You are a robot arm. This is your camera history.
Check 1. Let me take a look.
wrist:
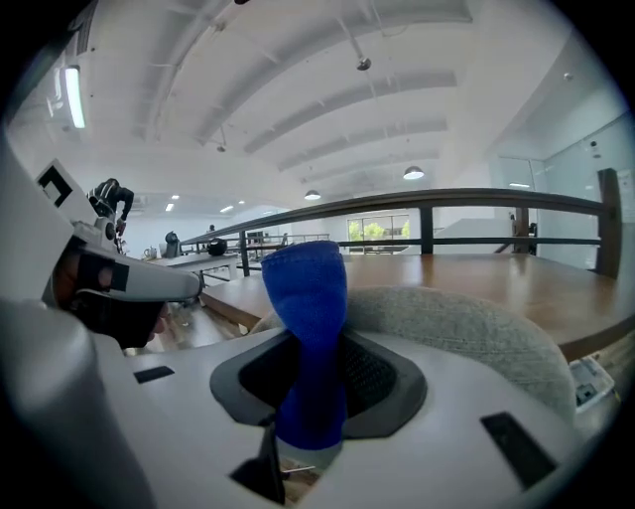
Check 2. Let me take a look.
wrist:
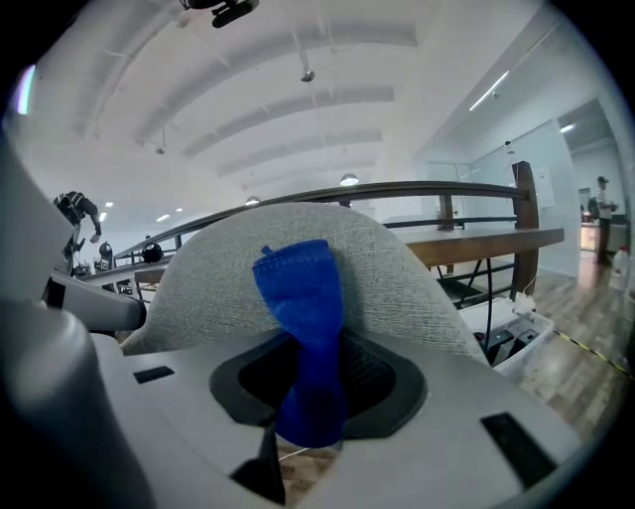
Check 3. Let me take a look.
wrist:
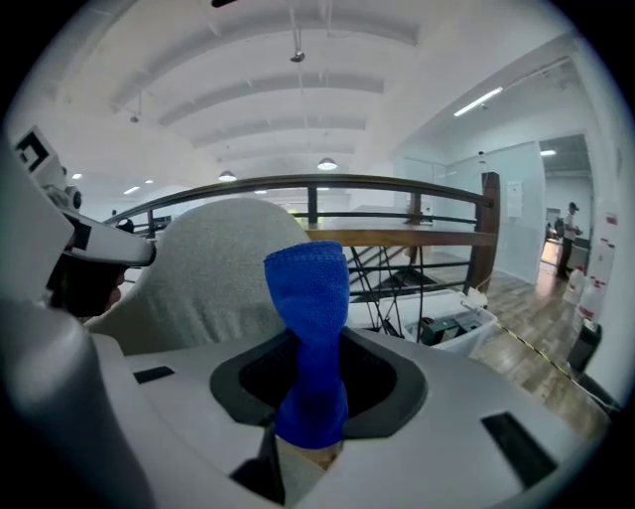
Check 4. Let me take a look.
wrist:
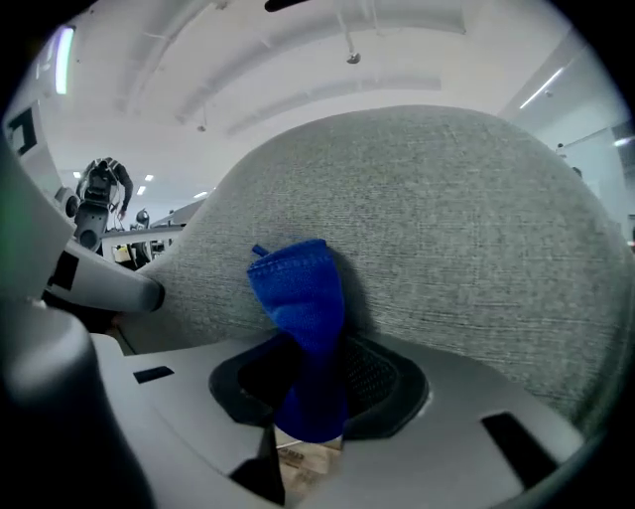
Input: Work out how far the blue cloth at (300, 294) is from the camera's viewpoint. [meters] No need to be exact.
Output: The blue cloth at (300, 294) appears at a camera distance of 0.1 m.
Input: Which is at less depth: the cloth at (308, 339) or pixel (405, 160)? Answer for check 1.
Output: Out of the cloth at (308, 339) and pixel (405, 160), closest to the camera is the cloth at (308, 339).
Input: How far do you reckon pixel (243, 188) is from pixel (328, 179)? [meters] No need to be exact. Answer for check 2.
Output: The direct distance between pixel (243, 188) and pixel (328, 179) works out to 3.5 m.
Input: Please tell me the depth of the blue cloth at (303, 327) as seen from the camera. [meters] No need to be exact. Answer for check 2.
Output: Looking through the camera, the blue cloth at (303, 327) is about 0.1 m away.
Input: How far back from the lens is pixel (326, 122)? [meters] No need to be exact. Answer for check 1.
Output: Pixel (326, 122) is at a depth of 3.1 m.
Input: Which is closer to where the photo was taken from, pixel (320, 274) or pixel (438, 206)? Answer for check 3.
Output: Of pixel (320, 274) and pixel (438, 206), the camera is closer to pixel (320, 274).
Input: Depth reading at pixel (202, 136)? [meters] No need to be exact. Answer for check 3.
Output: From where the picture was taken, pixel (202, 136) is about 3.3 m away.
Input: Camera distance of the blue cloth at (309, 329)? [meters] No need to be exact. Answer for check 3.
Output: The blue cloth at (309, 329) sits 0.1 m from the camera.
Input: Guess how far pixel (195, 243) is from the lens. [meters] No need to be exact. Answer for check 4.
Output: The depth at pixel (195, 243) is 0.1 m.
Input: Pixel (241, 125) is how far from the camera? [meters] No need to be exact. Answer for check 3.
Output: Pixel (241, 125) lies at roughly 3.3 m from the camera.
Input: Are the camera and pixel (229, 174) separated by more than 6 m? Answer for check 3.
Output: No
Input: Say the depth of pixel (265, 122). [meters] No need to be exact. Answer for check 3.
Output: From where the picture was taken, pixel (265, 122) is about 3.4 m away.
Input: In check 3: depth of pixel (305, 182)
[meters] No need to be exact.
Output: Pixel (305, 182) appears at a camera distance of 0.8 m.
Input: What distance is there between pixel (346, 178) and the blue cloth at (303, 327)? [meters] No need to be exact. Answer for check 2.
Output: The Euclidean distance from pixel (346, 178) to the blue cloth at (303, 327) measures 4.3 m.
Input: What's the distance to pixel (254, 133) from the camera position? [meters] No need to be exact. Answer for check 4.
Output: Looking through the camera, pixel (254, 133) is about 3.6 m away.
